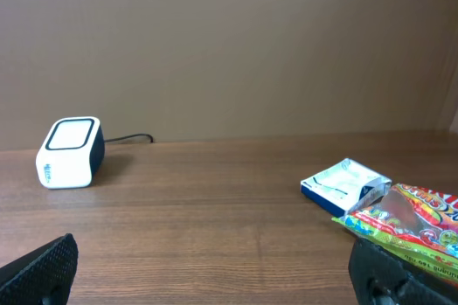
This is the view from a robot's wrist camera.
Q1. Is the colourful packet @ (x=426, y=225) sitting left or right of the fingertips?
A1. Right.

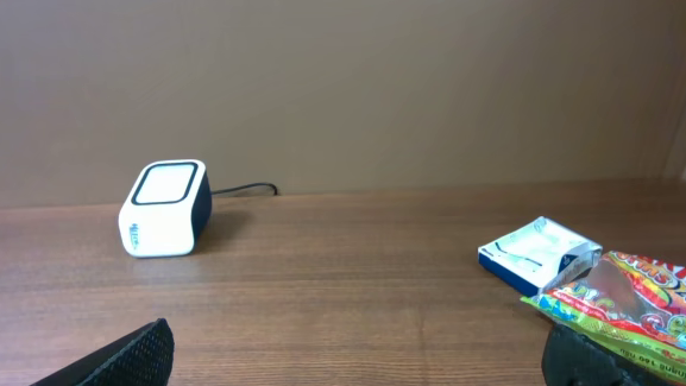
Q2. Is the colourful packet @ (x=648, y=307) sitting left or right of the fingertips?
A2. Right.

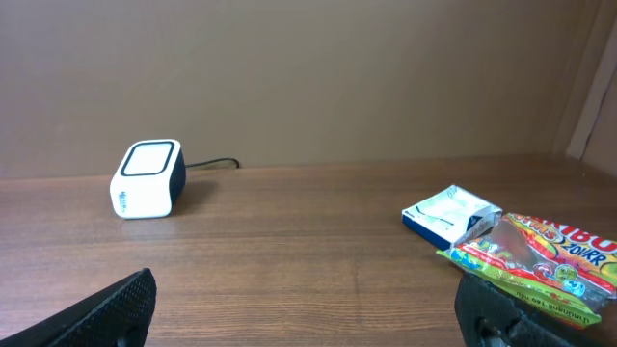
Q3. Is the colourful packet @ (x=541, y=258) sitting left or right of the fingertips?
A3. Right.

